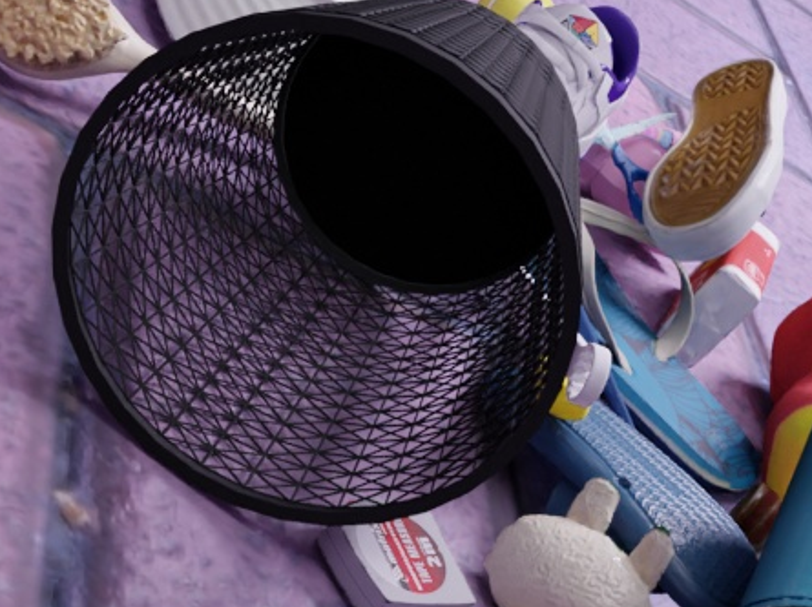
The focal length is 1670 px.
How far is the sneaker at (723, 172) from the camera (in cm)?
112.3
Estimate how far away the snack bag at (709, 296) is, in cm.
113.5
